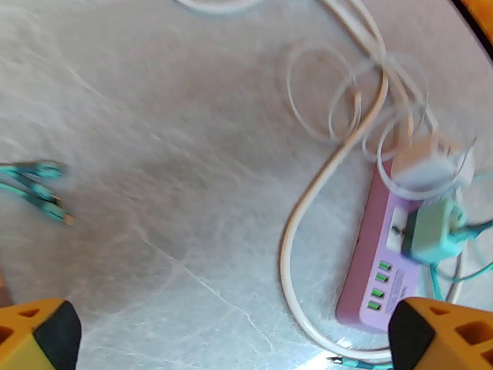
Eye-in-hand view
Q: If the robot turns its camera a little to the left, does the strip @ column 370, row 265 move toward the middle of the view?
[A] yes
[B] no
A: [B] no
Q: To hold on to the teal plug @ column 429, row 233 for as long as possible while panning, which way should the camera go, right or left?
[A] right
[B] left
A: [A] right
